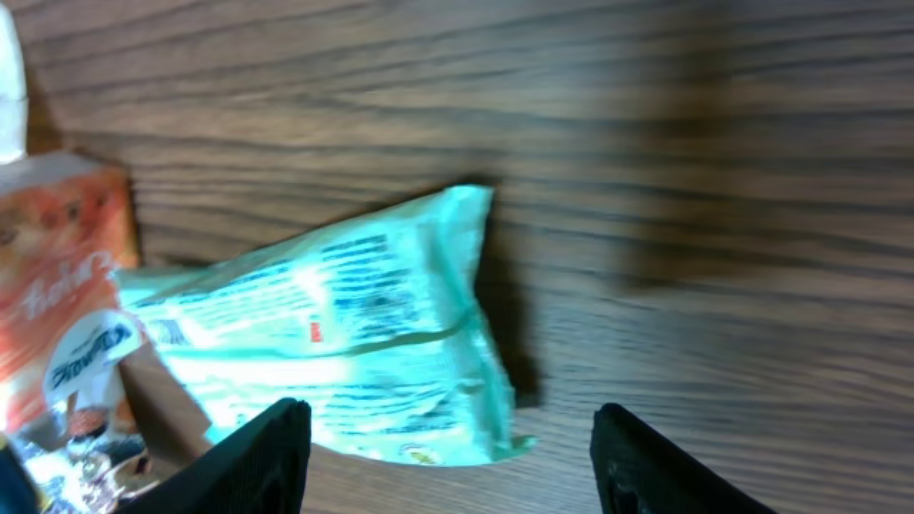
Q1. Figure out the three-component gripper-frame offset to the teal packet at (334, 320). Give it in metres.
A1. Left: 0.030 meters, up: 0.007 meters and forward: 0.029 meters.

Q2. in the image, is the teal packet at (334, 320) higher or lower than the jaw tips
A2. Higher.

